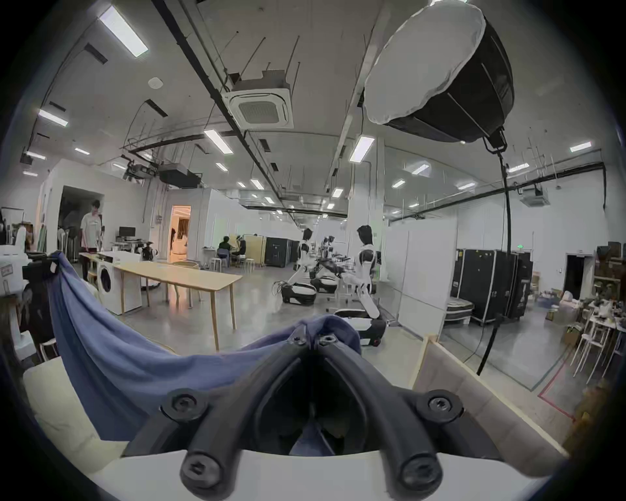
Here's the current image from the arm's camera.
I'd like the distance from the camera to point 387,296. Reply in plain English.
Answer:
I'd estimate 328 cm.
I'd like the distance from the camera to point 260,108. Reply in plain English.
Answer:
I'd estimate 223 cm.
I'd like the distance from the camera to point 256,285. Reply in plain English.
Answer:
I'd estimate 486 cm.
